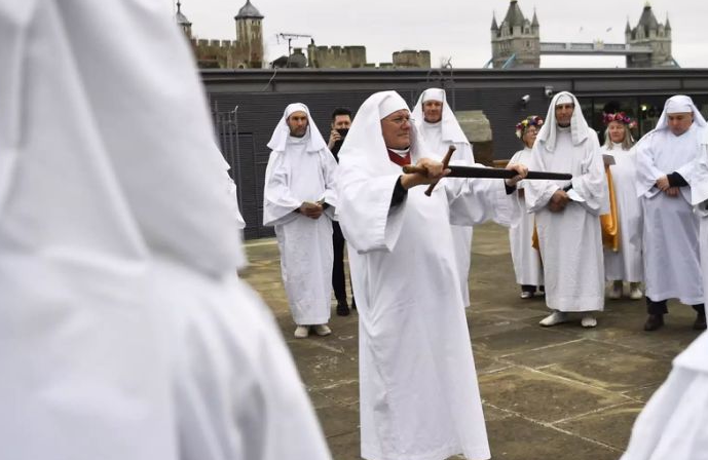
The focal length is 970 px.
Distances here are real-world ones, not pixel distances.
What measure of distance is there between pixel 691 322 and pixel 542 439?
387 centimetres

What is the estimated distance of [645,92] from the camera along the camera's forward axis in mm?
26189

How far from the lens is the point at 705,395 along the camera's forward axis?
161 centimetres

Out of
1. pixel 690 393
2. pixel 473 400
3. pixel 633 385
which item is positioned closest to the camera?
pixel 690 393

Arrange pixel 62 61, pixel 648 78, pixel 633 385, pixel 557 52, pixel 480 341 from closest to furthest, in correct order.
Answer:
pixel 62 61, pixel 633 385, pixel 480 341, pixel 648 78, pixel 557 52

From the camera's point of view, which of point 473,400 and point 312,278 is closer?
point 473,400

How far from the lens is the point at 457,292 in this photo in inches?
195

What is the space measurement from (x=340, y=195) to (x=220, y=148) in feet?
38.5

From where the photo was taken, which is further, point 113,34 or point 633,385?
point 633,385

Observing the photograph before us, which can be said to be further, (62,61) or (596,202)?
(596,202)

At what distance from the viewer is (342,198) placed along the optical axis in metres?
4.97

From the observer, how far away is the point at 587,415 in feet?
19.9

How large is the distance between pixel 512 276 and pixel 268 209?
390 centimetres

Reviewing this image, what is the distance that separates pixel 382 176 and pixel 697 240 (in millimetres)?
4775

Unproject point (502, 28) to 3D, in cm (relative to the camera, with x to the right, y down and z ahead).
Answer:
(1166, -1580, 7513)

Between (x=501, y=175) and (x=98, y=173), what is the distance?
3910 mm

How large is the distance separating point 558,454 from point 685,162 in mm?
4109

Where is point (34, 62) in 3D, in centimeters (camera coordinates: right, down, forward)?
(-41, -21, 125)

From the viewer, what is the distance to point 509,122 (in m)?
23.1

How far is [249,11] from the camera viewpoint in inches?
1587

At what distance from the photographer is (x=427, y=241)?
4.87m

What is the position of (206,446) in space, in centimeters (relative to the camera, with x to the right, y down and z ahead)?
(-20, 30, 134)

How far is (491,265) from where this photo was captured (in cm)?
1294
